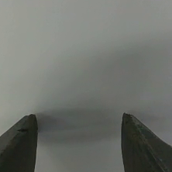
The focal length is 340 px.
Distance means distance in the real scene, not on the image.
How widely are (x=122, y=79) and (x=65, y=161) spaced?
49mm

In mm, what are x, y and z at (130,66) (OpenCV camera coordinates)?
(20, -9, 153)

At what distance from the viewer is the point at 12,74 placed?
14.8cm

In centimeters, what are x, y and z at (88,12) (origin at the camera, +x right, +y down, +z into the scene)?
(0.1, -3.2, 14.5)

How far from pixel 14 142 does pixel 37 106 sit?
0.159 feet

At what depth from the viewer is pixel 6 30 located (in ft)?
0.471

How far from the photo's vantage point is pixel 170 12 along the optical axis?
0.488ft

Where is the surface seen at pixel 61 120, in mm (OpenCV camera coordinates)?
(-11, 16, 156)

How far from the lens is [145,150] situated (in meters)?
0.098

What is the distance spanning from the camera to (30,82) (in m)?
0.150

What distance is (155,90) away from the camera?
156 mm

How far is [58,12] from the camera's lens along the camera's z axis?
0.144 metres

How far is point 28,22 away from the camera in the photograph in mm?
144

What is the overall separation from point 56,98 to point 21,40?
0.030m

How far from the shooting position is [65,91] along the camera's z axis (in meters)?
0.153

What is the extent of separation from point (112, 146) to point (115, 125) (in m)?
0.011
